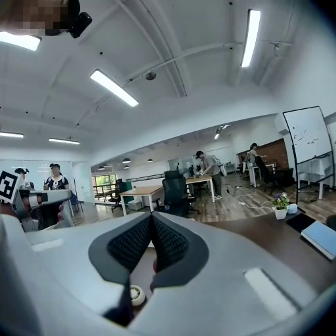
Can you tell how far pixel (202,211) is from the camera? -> 2.35 metres
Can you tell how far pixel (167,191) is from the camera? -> 2.07 metres
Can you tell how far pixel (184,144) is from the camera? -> 5.17 metres
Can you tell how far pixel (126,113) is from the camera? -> 3.47 metres
